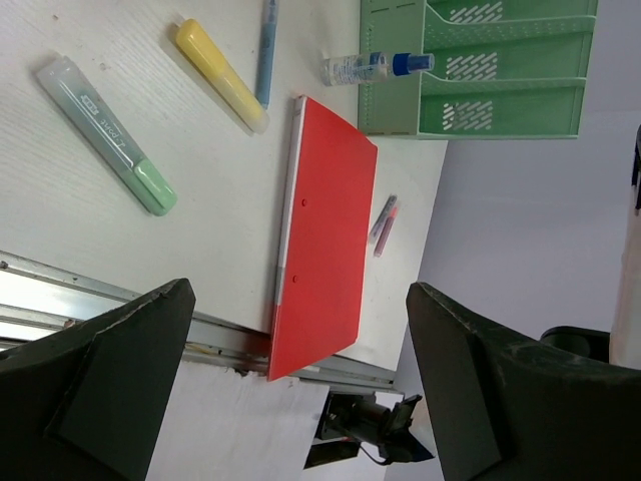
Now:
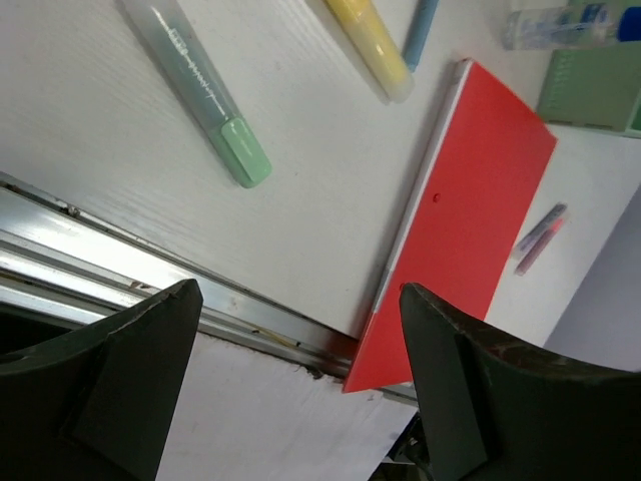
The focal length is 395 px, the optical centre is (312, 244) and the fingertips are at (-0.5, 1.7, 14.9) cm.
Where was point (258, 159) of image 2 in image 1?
[165, 192]
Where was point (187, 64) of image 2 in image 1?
[98, 122]
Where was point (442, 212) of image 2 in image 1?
[310, 214]
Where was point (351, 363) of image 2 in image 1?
[268, 357]
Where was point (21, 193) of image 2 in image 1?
out of view
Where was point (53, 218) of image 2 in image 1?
out of view
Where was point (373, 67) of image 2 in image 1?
[236, 109]
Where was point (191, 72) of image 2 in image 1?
[103, 128]
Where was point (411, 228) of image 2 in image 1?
[290, 230]
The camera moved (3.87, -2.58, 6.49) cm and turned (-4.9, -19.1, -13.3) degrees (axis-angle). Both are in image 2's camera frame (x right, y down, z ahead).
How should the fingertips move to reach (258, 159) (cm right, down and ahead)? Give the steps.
Match in image 1: (165, 192)
Lens distortion: small
With the camera's turn undone = (165, 192) rotated by (4.9, 19.1, 13.3) degrees = (319, 145)
Parallax in x = 319 - 258 = 61 px
Pixels from centre = 319 - 312 = 7 px
Depth = (focal length · move right - pixels from centre · move ahead) / parallax = (395 · 3.87 - 7 · 6.49) / 61 = (1528.65 - 45.43) / 61 = 1483.22 / 61 = 24.3 cm
Right of the camera = (x - centre x) · depth / focal length = (258 - 312) · 24.3 / 395 = -3.3 cm
Down from the camera = (y - centre y) · depth / focal length = (159 - 244) · 24.3 / 395 = -5.2 cm
From the fingertips = (right, down, depth) - fingertips = (-3.3, -5.2, 24.3) - (-0.5, 1.7, 14.9) = (-2.8, -6.9, 9.4) cm
Between the fingers? no
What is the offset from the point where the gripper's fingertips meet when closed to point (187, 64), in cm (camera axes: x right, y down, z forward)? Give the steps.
Match in image 1: (98, 122)
Lens distortion: small
With the camera's turn undone = (98, 122) rotated by (4.9, 19.1, 13.3) degrees = (276, 70)
Parallax in x = 276 - 187 = 89 px
Pixels from centre = 276 - 312 = -36 px
Depth = (focal length · move right - pixels from centre · move ahead) / parallax = (395 · 3.87 - (-36) · 6.49) / 89 = (1528.65 - (-233.64)) / 89 = 1762.29 / 89 = 19.8 cm
Right of the camera ≈ -6.4 cm
Down from the camera ≈ -9.1 cm
From the fingertips = (right, down, depth) - fingertips = (-6.4, -9.1, 19.8) - (-0.5, 1.7, 14.9) = (-5.9, -10.8, 4.9) cm
Between the fingers? no
